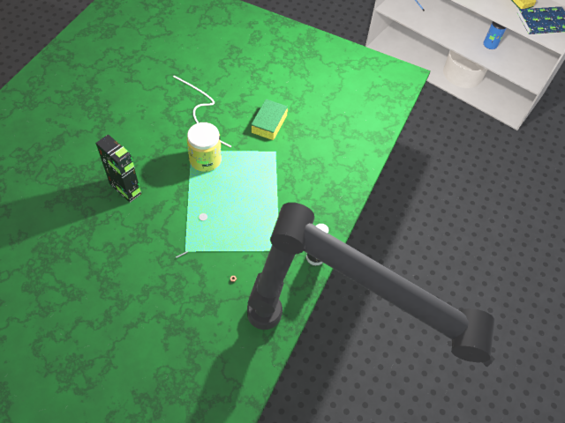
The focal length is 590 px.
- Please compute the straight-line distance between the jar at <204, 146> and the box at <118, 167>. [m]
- About 0.22 m
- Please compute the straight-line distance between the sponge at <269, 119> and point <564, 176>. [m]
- About 1.60 m
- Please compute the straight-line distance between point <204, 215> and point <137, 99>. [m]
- About 0.44 m
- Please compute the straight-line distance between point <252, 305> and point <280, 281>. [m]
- About 0.13 m
